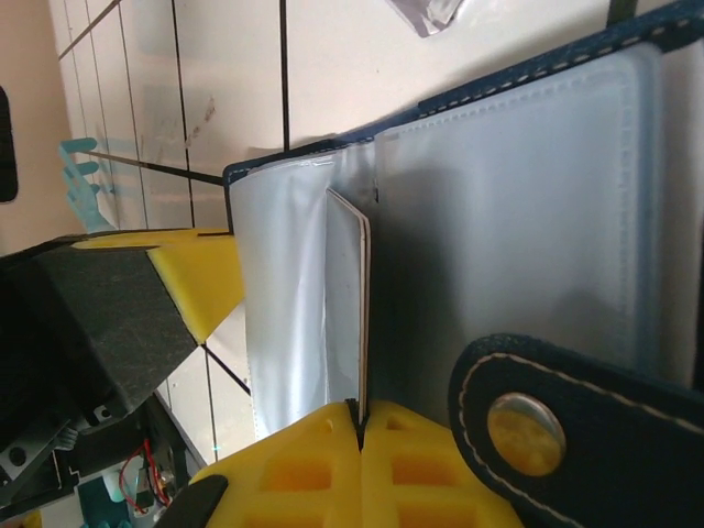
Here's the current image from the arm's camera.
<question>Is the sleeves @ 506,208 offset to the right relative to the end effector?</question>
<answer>yes</answer>
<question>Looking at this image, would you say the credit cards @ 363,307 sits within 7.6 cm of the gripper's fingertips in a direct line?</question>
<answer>yes</answer>
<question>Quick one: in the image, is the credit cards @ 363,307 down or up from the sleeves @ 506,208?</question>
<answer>down</answer>
